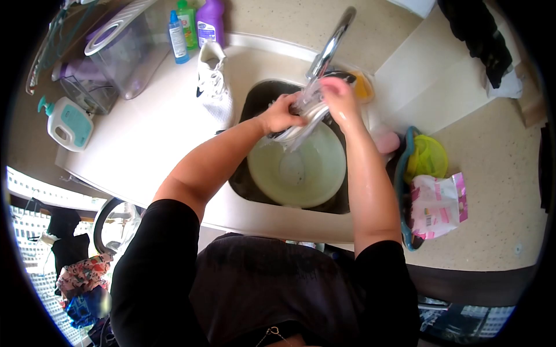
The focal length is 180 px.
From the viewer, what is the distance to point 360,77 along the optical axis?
1.756ft

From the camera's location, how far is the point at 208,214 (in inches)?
15.12

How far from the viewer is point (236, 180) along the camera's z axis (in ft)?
1.867

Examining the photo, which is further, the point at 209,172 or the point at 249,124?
the point at 249,124

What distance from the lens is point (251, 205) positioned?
400mm

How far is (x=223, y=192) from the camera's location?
0.396 metres

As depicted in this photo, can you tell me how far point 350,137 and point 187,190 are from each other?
10.82 inches

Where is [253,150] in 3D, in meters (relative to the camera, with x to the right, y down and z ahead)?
(-0.078, -0.048, 0.516)

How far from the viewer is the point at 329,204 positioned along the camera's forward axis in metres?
0.581

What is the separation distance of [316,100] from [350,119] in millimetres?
126

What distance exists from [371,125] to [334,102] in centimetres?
32.8

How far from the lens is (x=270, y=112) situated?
35.8 centimetres

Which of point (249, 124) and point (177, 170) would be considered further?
point (249, 124)

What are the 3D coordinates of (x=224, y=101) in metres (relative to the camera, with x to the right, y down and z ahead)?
(-0.135, -0.160, 0.394)

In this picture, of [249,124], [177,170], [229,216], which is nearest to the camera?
[177,170]

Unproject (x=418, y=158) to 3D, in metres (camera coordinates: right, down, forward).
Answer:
(0.456, -0.030, 0.458)

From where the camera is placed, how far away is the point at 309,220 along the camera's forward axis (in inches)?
16.00

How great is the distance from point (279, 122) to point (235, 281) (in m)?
0.292

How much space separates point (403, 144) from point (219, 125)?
58.3 centimetres

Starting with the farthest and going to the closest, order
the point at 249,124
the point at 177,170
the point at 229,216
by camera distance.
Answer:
the point at 229,216 → the point at 249,124 → the point at 177,170

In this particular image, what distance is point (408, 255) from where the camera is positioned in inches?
17.29

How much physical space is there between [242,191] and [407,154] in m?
0.523

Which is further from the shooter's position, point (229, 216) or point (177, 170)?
point (229, 216)
